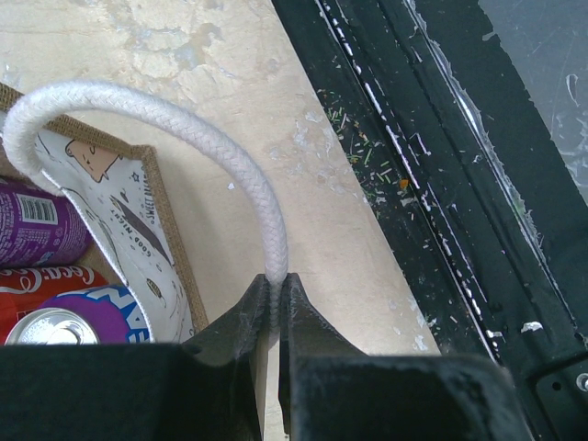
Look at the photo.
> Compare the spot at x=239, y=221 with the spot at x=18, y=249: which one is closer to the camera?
the spot at x=18, y=249
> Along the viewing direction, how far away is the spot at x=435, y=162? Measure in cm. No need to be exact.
~28cm
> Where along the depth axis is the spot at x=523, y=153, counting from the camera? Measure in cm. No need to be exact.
~28cm
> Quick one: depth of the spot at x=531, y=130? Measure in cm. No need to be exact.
~28cm
